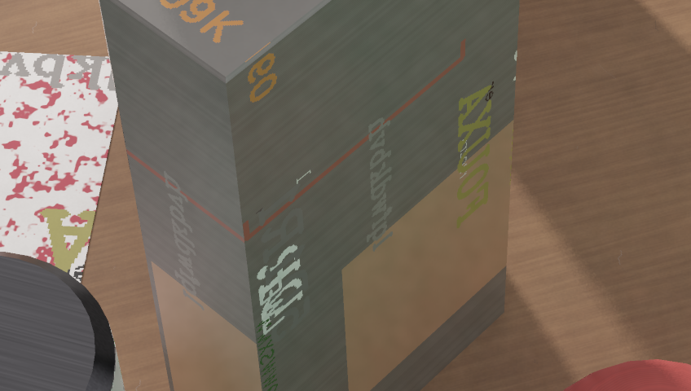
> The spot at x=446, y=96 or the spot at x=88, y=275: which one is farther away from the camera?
the spot at x=88, y=275
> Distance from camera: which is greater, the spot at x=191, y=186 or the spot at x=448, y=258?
the spot at x=448, y=258
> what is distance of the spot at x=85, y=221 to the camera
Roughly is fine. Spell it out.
sixty-four centimetres
